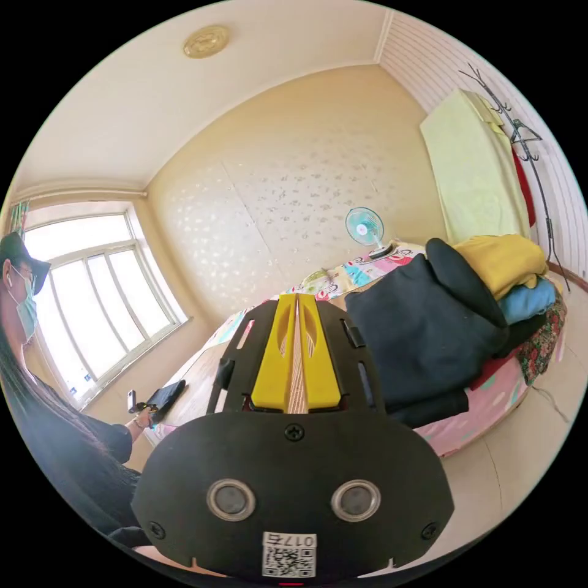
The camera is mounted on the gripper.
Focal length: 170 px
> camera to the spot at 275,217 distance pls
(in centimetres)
158.0 centimetres
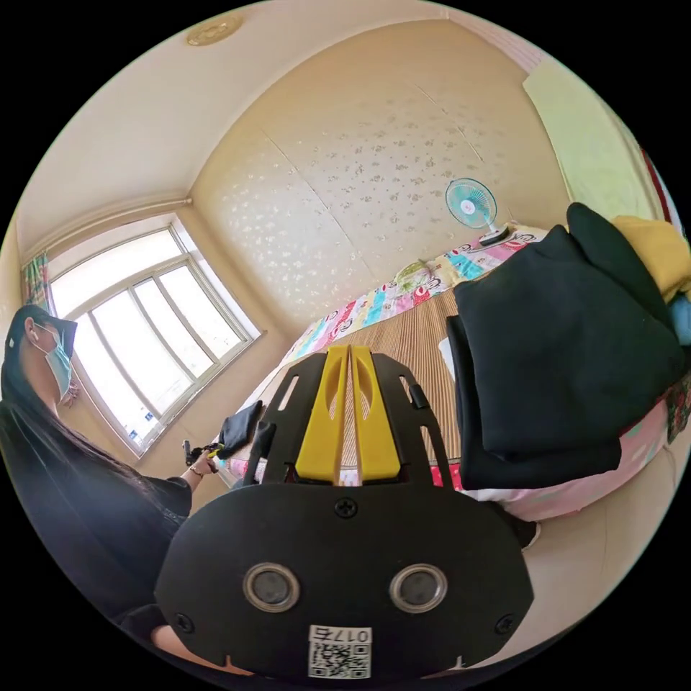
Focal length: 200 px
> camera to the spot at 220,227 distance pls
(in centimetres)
173.4 centimetres
